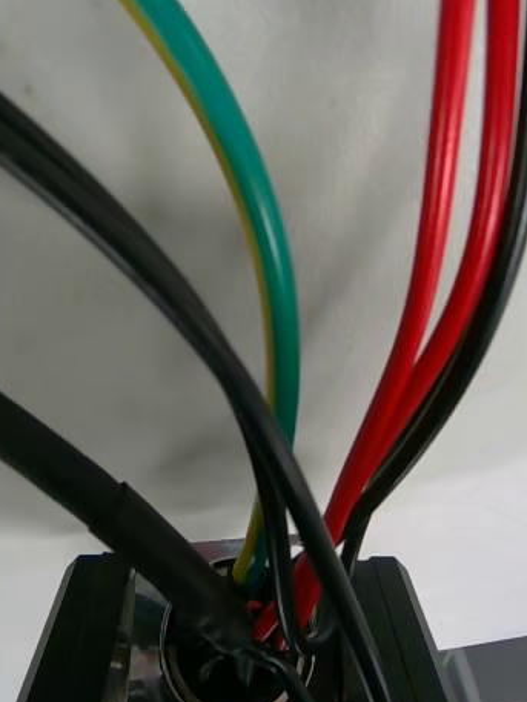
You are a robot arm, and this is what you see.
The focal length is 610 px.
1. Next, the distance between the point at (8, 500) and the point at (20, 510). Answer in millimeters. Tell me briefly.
Measured point to point, the point at (8, 500) and the point at (20, 510) are 3 millimetres apart.
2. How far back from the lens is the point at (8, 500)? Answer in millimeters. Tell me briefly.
From where the picture was taken, the point at (8, 500) is about 96 millimetres away.
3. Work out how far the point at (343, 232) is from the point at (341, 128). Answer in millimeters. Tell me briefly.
The Euclidean distance from the point at (343, 232) to the point at (341, 128) measures 13 millimetres.
